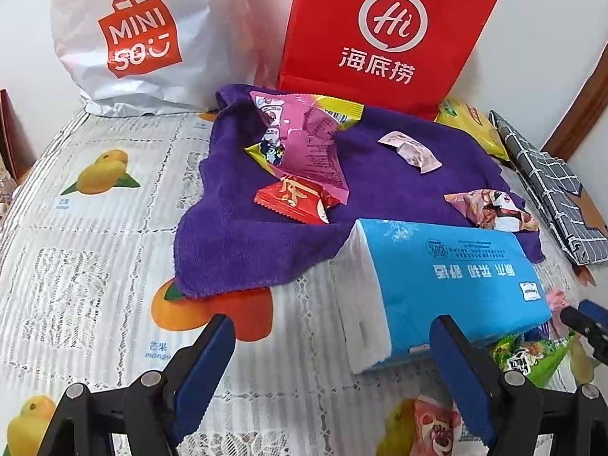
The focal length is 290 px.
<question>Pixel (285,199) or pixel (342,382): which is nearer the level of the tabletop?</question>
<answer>pixel (342,382)</answer>
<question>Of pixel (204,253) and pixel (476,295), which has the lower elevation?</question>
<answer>pixel (204,253)</answer>
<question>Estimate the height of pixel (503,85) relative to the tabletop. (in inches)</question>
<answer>4.3 inches</answer>
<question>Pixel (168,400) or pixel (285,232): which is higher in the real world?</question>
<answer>pixel (168,400)</answer>
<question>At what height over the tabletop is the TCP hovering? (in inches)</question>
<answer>2.3 inches</answer>
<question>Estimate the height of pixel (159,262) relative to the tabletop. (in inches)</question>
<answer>0.0 inches</answer>
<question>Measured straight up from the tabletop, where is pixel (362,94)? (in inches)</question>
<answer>1.7 inches</answer>
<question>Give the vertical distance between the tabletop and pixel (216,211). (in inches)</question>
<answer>1.4 inches</answer>
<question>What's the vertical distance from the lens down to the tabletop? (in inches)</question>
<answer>7.0 inches</answer>
